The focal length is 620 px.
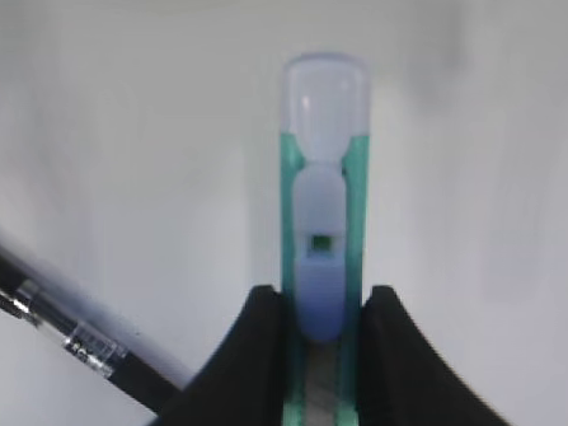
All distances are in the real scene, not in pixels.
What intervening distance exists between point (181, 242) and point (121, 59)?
0.215 ft

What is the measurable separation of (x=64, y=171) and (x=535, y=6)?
16.8 cm

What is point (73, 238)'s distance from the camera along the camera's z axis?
225mm

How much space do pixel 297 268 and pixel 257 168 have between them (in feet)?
0.370

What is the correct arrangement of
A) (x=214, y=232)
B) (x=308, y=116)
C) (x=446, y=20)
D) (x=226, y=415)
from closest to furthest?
(x=226, y=415) → (x=308, y=116) → (x=446, y=20) → (x=214, y=232)

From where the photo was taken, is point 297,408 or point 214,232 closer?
point 297,408

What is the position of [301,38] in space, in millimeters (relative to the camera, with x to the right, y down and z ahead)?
(6, -58, 205)

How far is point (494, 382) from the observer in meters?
0.232

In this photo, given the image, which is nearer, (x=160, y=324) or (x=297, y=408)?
(x=297, y=408)

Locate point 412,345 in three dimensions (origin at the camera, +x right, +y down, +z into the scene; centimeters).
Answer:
(1.9, 2.0, 9.3)

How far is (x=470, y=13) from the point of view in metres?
0.201

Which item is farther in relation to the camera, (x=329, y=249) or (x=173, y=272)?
(x=173, y=272)

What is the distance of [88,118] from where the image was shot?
8.45 inches

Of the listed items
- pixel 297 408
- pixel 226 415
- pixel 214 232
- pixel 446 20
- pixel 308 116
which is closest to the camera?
pixel 226 415

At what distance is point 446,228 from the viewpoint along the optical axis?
0.219 metres

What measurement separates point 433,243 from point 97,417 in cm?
13.9

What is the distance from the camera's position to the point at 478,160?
212mm

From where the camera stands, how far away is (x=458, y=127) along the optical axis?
210 millimetres

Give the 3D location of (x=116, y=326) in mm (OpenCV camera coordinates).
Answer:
(-60, 40, 232)

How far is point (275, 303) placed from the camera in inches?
4.28

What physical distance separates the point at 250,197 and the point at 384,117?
0.177 feet

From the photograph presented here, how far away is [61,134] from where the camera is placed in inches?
8.52

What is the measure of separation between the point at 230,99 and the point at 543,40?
0.107 metres
